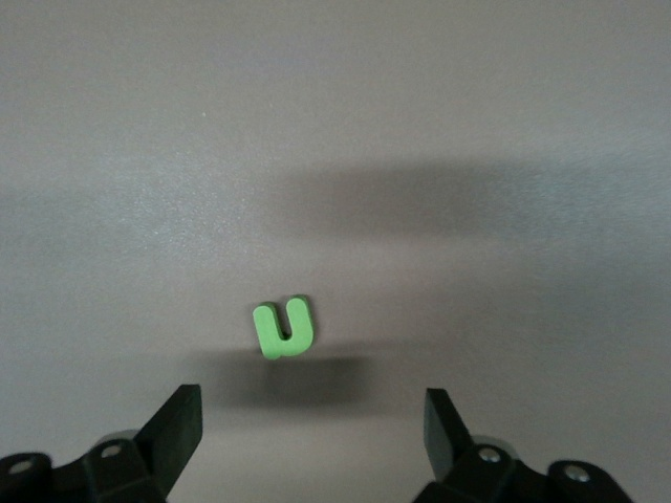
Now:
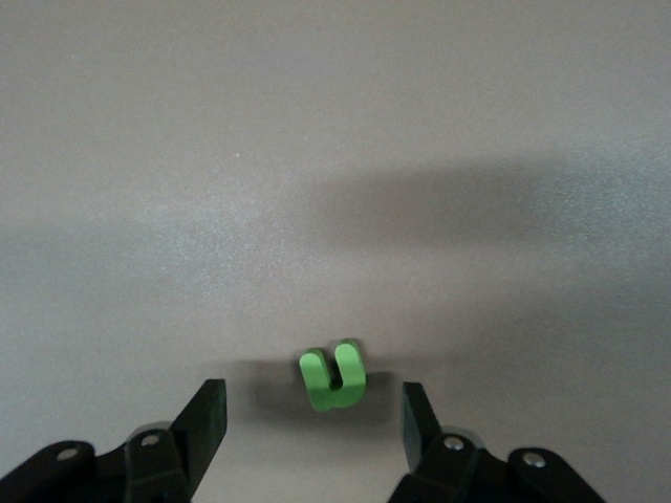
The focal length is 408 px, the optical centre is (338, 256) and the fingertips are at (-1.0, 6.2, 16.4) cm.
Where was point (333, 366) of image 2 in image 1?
[283, 318]
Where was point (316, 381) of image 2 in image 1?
[267, 331]
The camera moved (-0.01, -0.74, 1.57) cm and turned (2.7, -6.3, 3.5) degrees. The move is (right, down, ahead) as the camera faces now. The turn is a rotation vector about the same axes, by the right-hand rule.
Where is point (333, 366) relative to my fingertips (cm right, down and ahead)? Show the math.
Match in image 1: (283, 318)
Lens distortion: small
Without the rotation = (283, 318) rotated by (-2.7, 6.3, -3.5) degrees = (332, 339)
Disparity in y = 339 - 366 = -27 px
Pixels from centre = 339 - 256 = 83 px
Depth = (focal length * move down - pixels from centre * move ahead) / disparity = (408 * (-0.74) - 83 * 1.57) / (-27) = (-301.92 - 130.31) / (-27) = -432.23 / (-27) = 16.0 cm
Right of the camera = (x - centre x) * depth / focal length = (333 - 338) * 16.0 / 408 = -0.2 cm
Down from the camera = (y - centre y) * depth / focal length = (366 - 256) * 16.0 / 408 = 4.3 cm
Offset = (right, down, depth) - fingertips = (-0.2, 4.3, 16.0) - (-1.0, 6.2, 16.4) = (0.8, -1.9, -0.4) cm
Between the fingers? no
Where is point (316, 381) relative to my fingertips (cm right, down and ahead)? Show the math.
Match in image 1: (267, 331)
Lens distortion: small
Without the rotation = (267, 331) rotated by (-2.7, 6.3, -3.5) degrees = (317, 353)
Disparity in y = 353 - 381 = -28 px
Pixels from centre = 353 - 256 = 97 px
Depth = (focal length * move down - pixels from centre * move ahead) / disparity = (408 * (-0.74) - 97 * 1.57) / (-28) = (-301.92 - 152.29) / (-28) = -454.21 / (-28) = 16.2 cm
Right of the camera = (x - centre x) * depth / focal length = (316 - 338) * 16.2 / 408 = -0.9 cm
Down from the camera = (y - centre y) * depth / focal length = (381 - 256) * 16.2 / 408 = 5.0 cm
Offset = (right, down, depth) - fingertips = (-0.9, 5.0, 16.2) - (-1.0, 6.2, 16.4) = (0.1, -1.2, -0.2) cm
Between the fingers? maybe
